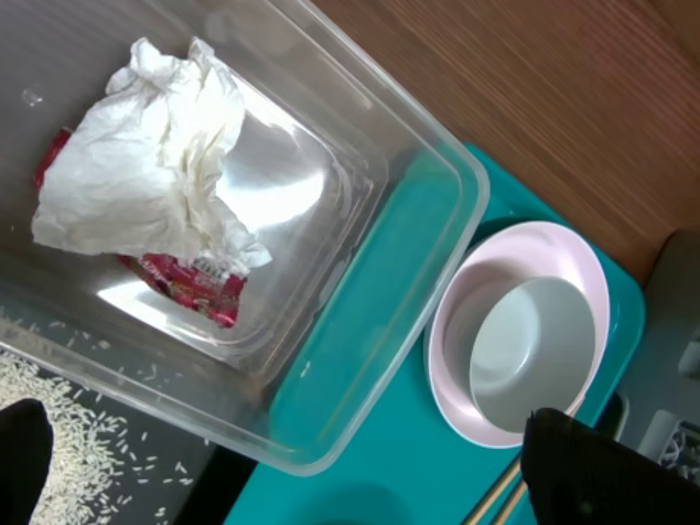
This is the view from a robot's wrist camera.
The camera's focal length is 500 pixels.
sensor-to-large pinkish-white plate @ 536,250 distance - 40 centimeters
the bowl @ 533,355 depth (from camera) - 41 centimeters
L/R of the red sauce packet @ 204,288 w.r.t. gripper - left
the large pinkish-white plate lateral offset from jaws - right: 20 centimeters
